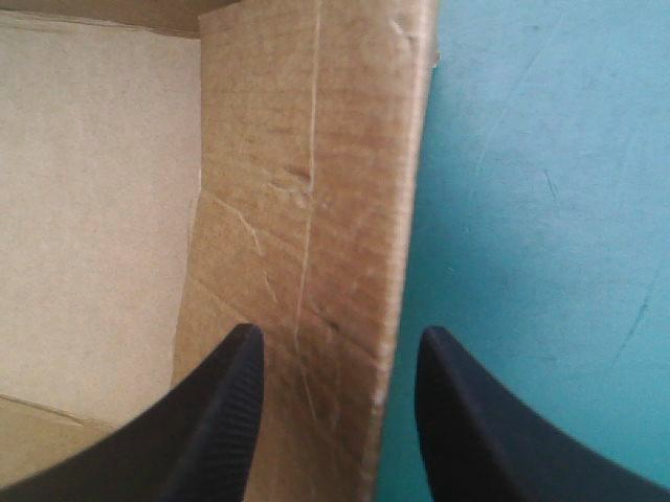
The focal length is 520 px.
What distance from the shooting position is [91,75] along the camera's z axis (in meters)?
0.213

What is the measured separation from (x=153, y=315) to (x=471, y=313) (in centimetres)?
13.1

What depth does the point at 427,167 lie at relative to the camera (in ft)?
0.656

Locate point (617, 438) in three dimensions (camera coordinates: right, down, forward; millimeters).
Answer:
(105, 78, 193)

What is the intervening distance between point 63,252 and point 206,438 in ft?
0.592

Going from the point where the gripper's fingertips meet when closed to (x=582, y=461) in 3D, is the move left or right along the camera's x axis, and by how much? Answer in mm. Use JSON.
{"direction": "right", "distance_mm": 32}

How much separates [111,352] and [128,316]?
0.019 m

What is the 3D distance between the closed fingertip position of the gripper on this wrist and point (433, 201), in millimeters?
96

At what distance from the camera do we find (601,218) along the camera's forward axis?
188 mm

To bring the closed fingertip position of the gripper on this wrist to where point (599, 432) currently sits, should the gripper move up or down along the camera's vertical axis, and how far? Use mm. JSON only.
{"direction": "down", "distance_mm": 44}

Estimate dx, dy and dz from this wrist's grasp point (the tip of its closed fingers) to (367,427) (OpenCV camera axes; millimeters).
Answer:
(5, 7, -20)

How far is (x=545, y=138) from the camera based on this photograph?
190 millimetres

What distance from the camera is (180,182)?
0.209m

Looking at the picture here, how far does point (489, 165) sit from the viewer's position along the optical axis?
0.195 meters

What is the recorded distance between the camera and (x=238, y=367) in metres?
0.096

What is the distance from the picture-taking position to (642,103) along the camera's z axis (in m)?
0.183

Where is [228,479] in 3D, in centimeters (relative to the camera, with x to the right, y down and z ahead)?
(-1.8, 4.4, 9.1)

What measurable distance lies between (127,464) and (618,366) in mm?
181

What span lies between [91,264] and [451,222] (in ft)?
0.497

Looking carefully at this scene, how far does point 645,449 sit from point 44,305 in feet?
0.816

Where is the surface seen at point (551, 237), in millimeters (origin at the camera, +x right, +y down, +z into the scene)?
(80, 4, 192)

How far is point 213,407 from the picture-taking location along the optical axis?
0.270 ft
